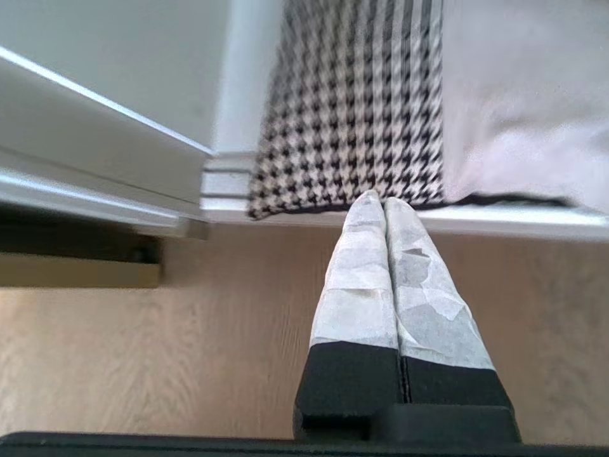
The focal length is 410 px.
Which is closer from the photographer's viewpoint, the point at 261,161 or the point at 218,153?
the point at 261,161

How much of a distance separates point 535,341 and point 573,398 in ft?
0.256

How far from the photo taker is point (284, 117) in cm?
47.8

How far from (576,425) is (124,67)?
0.707 metres

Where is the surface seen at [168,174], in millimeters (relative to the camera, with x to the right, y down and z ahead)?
(-195, -78, 616)

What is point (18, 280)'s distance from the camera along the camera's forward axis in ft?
1.833

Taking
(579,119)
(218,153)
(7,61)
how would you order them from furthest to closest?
(218,153) > (7,61) > (579,119)

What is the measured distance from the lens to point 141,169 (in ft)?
1.884

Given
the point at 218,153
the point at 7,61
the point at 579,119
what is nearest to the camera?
the point at 579,119

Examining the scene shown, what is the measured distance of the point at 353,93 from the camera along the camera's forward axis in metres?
0.437

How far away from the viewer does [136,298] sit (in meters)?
0.797

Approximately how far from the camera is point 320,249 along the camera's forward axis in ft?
2.150

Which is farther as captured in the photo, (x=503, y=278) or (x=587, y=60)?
(x=503, y=278)

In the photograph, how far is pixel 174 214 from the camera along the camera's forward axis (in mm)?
669

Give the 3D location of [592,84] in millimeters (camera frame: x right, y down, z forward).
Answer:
(252, -126, 333)

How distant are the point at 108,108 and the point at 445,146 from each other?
40.4cm

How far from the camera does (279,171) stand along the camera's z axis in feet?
1.602

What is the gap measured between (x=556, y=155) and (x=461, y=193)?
0.096 m

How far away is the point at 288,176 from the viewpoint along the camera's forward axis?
48.8cm

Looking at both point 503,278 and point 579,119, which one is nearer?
point 579,119

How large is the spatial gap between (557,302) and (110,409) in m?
0.775

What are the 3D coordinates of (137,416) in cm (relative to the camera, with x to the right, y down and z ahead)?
(-29.4, 33.6, 75.7)

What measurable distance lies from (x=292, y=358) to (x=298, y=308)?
78mm
